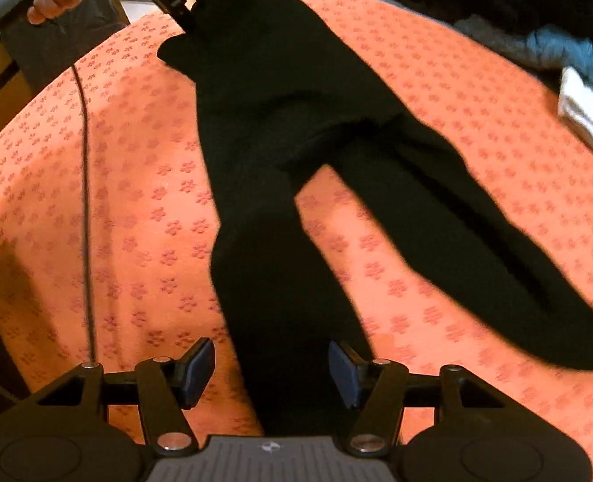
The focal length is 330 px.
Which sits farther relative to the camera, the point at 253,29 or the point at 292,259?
the point at 253,29

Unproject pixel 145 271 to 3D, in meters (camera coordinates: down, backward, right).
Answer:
(0.018, -0.191, -0.095)

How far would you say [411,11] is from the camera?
33.9cm

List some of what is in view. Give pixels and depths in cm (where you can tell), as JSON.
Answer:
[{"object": "thin cable", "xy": [85, 188]}, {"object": "black garment", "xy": [280, 112], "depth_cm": 23.4}, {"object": "orange flowered tablecloth", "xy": [138, 241], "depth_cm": 20.0}]

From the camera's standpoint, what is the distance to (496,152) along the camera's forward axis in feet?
0.755

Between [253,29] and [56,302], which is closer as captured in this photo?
[56,302]

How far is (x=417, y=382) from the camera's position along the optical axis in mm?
83

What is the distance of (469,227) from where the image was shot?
19.8 centimetres

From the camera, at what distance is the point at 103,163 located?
231 mm

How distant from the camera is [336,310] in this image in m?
0.176

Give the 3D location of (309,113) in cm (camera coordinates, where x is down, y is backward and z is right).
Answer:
(-9.4, -23.1, 1.1)

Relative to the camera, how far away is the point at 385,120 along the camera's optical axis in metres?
0.230

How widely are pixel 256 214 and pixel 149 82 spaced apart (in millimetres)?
203

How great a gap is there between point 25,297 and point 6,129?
26.6 cm

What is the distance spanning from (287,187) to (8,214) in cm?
26.0

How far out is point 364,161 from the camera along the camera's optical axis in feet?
0.723

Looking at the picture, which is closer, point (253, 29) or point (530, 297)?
point (530, 297)

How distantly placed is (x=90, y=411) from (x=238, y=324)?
11.6cm
